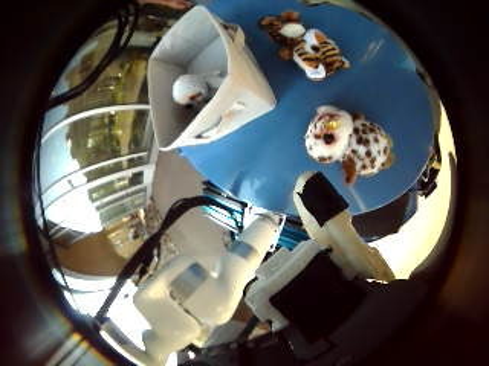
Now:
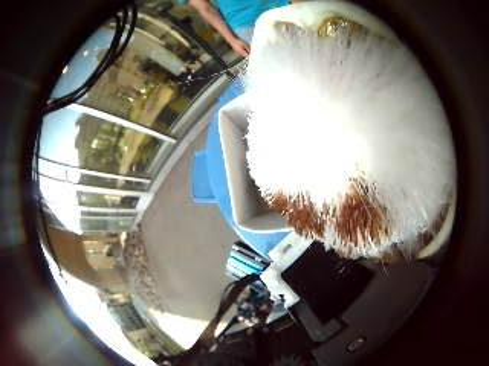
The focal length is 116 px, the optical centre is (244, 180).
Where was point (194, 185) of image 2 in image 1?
hidden
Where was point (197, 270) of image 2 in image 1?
[206, 223]
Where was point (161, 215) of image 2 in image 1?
[166, 181]
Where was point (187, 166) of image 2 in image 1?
hidden
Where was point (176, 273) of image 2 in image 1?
[190, 231]
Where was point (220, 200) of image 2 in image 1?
hidden
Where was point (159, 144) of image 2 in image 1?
[146, 114]
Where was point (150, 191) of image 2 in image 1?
[150, 162]
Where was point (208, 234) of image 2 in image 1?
hidden
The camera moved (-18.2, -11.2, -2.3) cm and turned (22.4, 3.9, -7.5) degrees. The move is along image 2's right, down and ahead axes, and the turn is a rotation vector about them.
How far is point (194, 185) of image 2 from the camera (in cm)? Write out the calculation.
Same point in image 1: hidden, so can't triangulate
Depth ~ 99.1 cm
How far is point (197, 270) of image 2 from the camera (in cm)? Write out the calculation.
Same point in image 1: (206, 223)
Lens distortion: too large to triangulate
Depth ~ 146.5 cm
